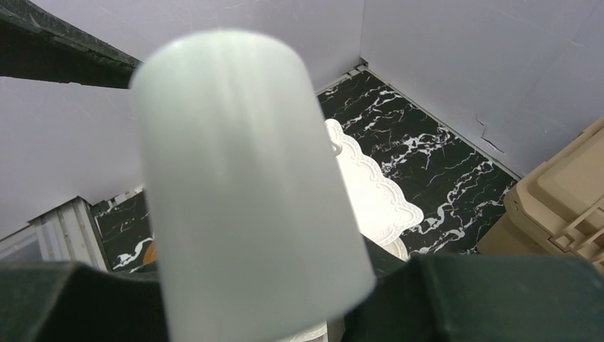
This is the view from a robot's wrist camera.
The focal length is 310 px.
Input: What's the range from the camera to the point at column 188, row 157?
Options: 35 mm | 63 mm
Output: 63 mm
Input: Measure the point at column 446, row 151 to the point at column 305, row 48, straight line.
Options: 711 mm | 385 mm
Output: 385 mm
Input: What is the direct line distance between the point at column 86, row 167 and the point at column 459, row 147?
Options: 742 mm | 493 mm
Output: 742 mm
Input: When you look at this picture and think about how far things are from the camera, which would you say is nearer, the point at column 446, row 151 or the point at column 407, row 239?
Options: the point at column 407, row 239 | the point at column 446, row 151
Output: the point at column 407, row 239
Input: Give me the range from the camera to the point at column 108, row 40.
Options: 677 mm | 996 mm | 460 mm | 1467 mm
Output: 460 mm
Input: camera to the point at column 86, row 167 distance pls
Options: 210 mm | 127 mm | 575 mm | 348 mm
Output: 575 mm
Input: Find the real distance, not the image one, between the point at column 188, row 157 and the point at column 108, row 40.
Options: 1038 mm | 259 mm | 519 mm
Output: 519 mm
